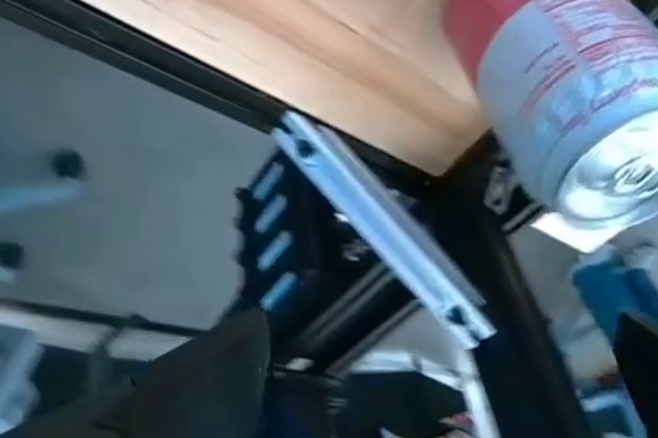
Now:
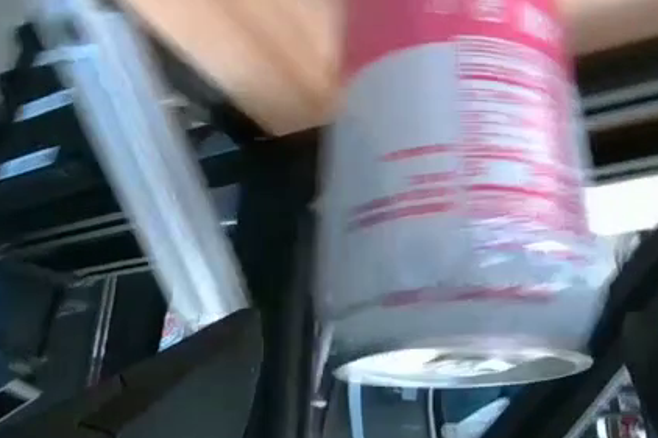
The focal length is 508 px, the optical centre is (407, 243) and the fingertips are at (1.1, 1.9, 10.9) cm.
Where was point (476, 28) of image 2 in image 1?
out of view
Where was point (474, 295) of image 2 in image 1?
[611, 99]
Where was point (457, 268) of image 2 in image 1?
[594, 90]
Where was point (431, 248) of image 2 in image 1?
[573, 90]
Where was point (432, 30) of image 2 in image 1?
[515, 4]
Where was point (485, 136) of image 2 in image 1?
[574, 27]
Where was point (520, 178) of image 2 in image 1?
[606, 35]
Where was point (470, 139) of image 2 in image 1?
[566, 33]
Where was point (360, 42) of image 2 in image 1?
[474, 40]
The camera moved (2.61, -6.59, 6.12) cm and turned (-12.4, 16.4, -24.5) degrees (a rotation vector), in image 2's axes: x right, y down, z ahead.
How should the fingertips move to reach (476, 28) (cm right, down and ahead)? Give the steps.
In image 1: out of view, so can't triangulate
Depth ≈ 11.4 cm
Right of the camera = (x − centre x) × depth / focal length = (476 − 407) × 11.4 / 508 = 1.5 cm
Down from the camera = (y − centre y) × depth / focal length = (28 − 243) × 11.4 / 508 = -4.8 cm
From the fingertips = (right, down, depth) − fingertips = (1.5, -4.8, 11.4) − (1.1, 1.9, 10.9) = (0.4, -6.7, 0.5) cm
Between the fingers? no
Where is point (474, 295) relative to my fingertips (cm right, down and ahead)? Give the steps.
In image 1: (611, 99)
Lens distortion: small
With the camera's turn undone = (611, 99) rotated by (12.4, -16.4, 24.5) degrees = (530, 61)
Shift in y = 61 − 295 = -234 px
Pixels from centre = 61 − 243 = -182 px
Depth = (focal length × move down − pixels from centre × move ahead) / shift = (508 × (-6.59) − (-182) × 6.12) / (-234) = (-3347.72 − (-1113.84)) / (-234) = -2233.88 / (-234) = 9.5 cm
Right of the camera = (x − centre x) × depth / focal length = (474 − 407) × 9.5 / 508 = 1.3 cm
Down from the camera = (y − centre y) × depth / focal length = (295 − 243) × 9.5 / 508 = 1.0 cm
From the fingertips = (right, down, depth) − fingertips = (1.3, 1.0, 9.5) − (1.1, 1.9, 10.9) = (0.2, -0.9, -1.4) cm
Between the fingers? maybe
